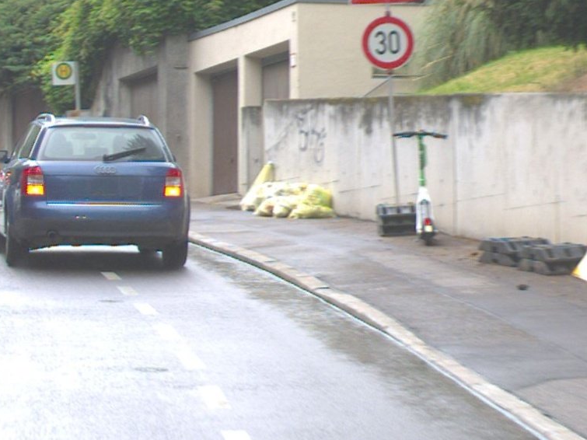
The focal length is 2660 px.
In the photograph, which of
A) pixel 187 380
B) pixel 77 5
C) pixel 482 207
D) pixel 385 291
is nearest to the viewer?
pixel 187 380

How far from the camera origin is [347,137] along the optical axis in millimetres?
35259

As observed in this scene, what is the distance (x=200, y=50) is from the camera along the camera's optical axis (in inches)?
1862

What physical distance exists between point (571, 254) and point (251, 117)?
24.0 metres

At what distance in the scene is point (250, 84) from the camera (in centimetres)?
4599

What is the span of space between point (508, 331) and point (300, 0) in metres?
29.9

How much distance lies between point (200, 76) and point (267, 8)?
169cm

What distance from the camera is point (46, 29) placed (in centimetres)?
5695

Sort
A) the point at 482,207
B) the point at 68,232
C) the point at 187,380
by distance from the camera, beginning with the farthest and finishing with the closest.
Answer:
the point at 482,207 > the point at 68,232 > the point at 187,380

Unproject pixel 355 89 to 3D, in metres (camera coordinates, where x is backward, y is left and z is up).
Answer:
(-40.89, -0.96, 2.00)

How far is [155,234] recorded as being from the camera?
24537 mm

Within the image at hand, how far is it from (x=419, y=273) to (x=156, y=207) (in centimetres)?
287

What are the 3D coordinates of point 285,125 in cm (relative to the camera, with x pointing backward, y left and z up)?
(-4046, 12, 143)

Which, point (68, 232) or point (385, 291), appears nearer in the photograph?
point (385, 291)

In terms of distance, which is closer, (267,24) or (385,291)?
(385,291)

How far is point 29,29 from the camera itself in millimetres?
57411

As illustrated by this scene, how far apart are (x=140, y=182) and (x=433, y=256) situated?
282cm

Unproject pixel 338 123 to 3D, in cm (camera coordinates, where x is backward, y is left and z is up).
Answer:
(-3595, -60, 129)

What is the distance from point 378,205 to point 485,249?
7.66 m

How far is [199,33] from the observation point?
155 ft

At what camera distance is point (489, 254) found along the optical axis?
2501 cm

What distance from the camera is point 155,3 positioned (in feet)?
156
